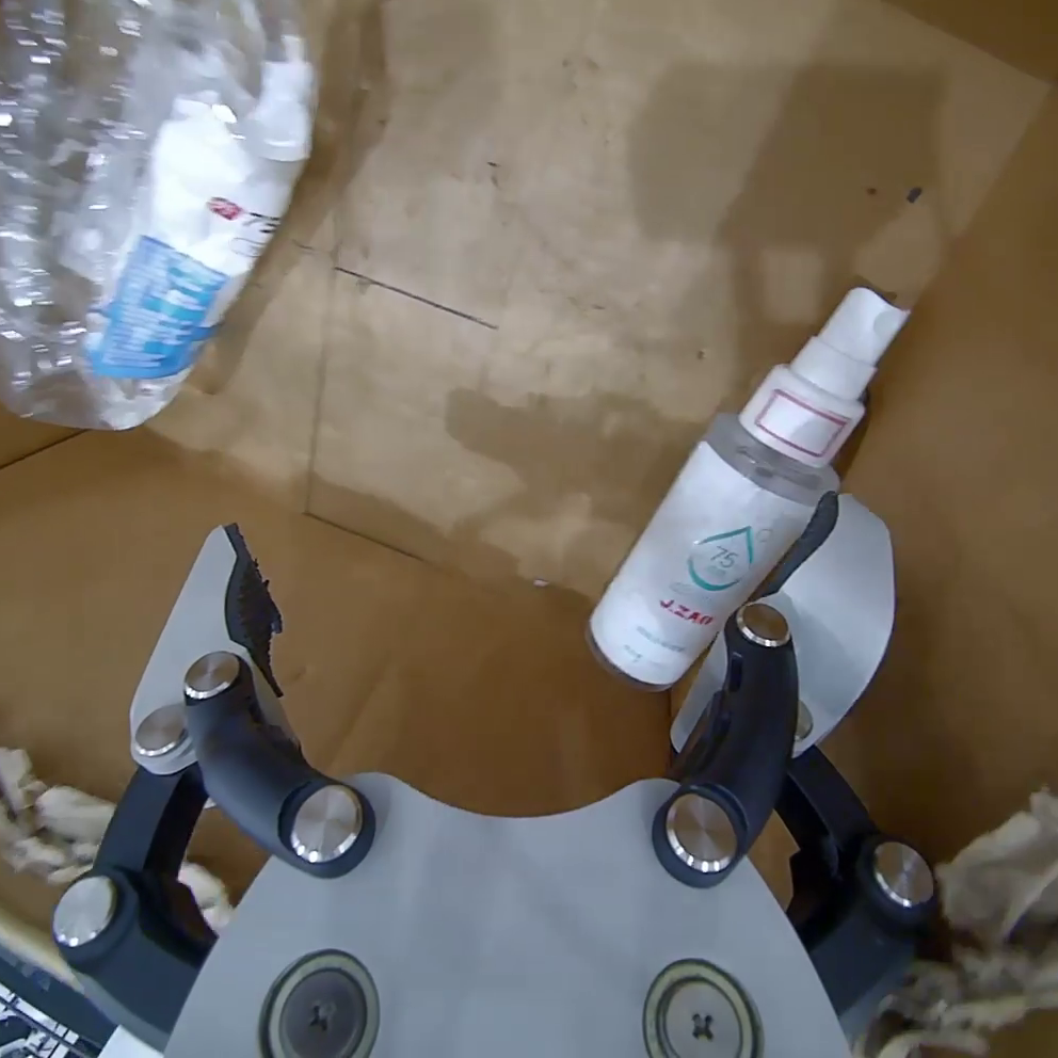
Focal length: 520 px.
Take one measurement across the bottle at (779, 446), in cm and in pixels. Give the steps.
Physical size ≈ 14.1 cm
Edges: (606, 665), (892, 306)
Size in pixels = √((892 − 606)² + (665 − 306)²) = 459 px
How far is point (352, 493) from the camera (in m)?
0.23
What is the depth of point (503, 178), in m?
0.16
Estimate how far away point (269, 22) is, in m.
0.12
